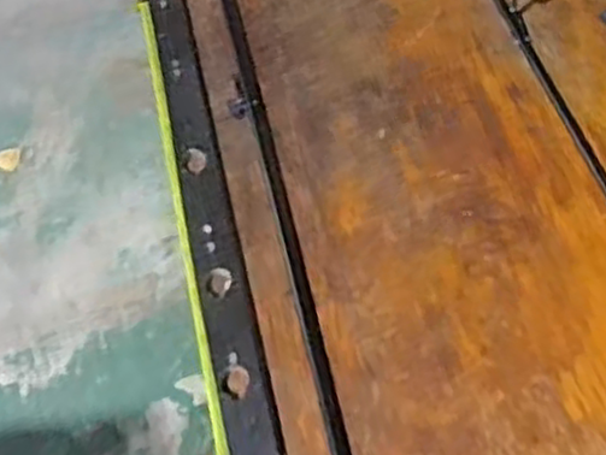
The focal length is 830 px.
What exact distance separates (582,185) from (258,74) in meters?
0.382

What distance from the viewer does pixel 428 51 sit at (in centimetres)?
94.5

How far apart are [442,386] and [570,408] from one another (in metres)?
0.110

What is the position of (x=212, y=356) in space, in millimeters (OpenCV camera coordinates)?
(-79, 114, 775)

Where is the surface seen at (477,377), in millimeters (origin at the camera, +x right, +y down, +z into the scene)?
(155, 130, 739)

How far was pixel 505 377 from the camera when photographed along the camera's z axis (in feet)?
2.422

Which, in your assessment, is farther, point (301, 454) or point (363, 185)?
point (363, 185)

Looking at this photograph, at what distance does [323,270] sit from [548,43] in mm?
382

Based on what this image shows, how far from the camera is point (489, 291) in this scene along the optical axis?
2.569 ft

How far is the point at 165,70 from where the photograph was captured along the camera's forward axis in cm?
96.2

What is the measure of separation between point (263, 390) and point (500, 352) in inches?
8.44

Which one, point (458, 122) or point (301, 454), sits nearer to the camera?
point (301, 454)

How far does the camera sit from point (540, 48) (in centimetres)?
92.3

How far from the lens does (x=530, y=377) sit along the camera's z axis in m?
0.735

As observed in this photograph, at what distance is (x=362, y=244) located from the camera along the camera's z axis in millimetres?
829

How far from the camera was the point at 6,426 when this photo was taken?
1610 mm

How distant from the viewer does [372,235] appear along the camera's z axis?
0.833m

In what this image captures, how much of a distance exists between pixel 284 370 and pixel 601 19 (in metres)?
0.545

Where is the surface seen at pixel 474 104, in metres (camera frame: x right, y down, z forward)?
(0.191, -0.137, 0.898)

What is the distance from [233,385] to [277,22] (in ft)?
1.460
